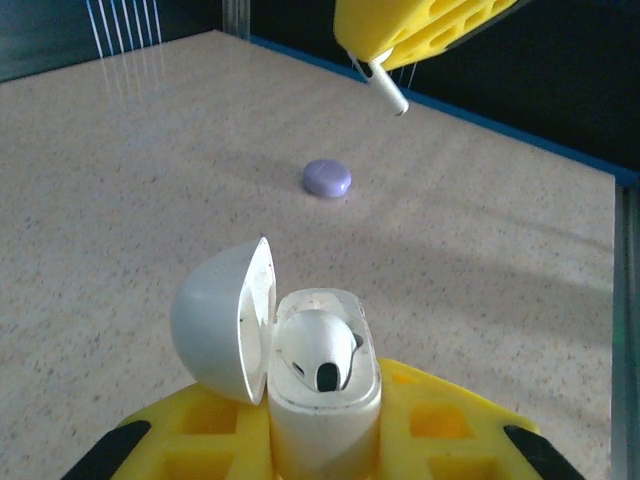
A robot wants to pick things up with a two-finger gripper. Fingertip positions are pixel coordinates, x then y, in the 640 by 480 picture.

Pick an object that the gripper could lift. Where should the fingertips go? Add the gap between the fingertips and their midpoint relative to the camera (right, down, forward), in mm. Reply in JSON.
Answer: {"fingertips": [[292, 178], [359, 189]], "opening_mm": 70, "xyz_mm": [6, -57, 403]}

